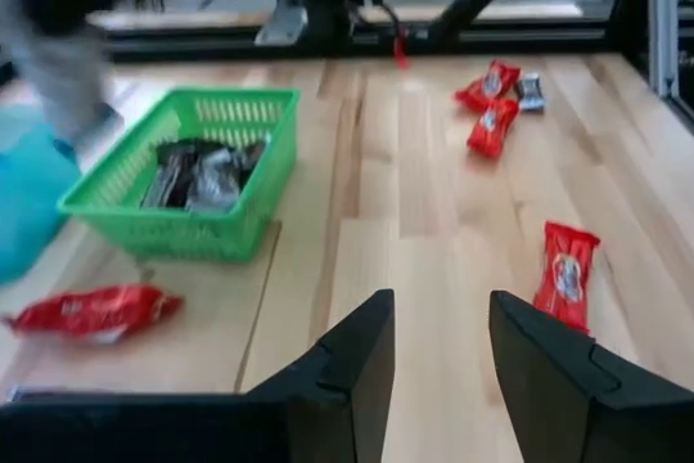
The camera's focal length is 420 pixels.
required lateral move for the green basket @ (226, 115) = left
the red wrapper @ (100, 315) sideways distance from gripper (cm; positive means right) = -18.6
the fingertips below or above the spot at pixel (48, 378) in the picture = above
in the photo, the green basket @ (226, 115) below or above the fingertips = above
